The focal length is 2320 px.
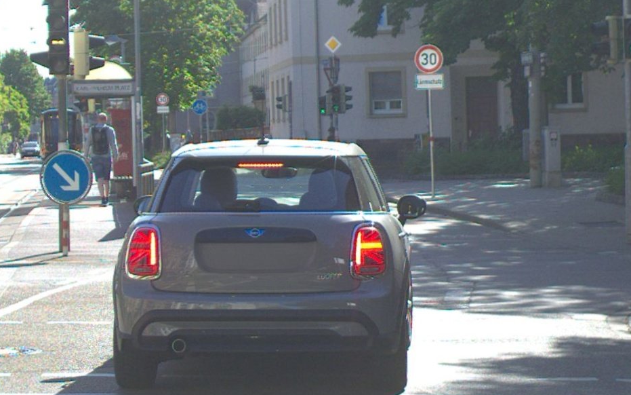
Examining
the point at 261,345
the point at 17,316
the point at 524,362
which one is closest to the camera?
the point at 261,345

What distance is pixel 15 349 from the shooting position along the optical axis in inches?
629

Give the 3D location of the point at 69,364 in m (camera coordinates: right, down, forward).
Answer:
(-1.58, 1.06, 14.88)

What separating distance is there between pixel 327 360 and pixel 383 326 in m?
0.37

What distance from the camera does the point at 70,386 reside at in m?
13.6

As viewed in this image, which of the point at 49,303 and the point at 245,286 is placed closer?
the point at 245,286

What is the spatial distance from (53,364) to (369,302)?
9.91ft

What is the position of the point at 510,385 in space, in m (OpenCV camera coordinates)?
(1.17, 1.12, 13.97)

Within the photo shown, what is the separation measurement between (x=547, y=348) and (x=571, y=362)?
0.97 m

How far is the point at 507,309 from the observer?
1978 centimetres

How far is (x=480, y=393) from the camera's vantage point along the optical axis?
13.5m

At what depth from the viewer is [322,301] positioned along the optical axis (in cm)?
1261

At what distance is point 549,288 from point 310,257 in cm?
946

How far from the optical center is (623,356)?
51.7 feet

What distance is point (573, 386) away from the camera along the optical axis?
13.9 m

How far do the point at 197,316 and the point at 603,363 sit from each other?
368 centimetres

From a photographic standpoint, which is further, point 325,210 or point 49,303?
point 49,303

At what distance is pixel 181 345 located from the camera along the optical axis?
1272 cm

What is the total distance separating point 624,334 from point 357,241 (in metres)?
5.20

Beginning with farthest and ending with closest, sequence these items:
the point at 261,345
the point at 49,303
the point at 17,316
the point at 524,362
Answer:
the point at 49,303 > the point at 17,316 > the point at 524,362 > the point at 261,345

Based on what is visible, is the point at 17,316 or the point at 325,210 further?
the point at 17,316

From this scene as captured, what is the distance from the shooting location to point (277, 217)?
12.7m

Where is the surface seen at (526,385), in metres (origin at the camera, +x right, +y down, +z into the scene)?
(1.27, 1.12, 13.98)
